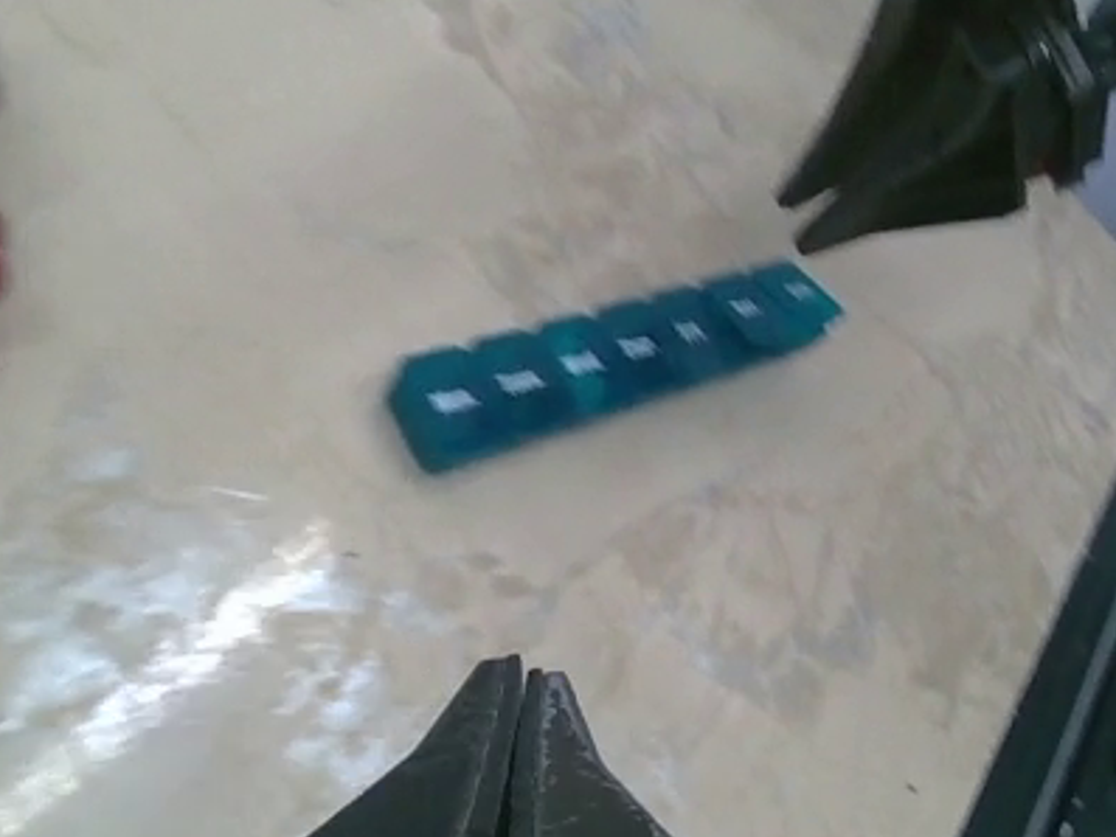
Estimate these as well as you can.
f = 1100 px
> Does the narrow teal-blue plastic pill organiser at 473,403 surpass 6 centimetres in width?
no
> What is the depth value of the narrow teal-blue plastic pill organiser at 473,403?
around 373 millimetres
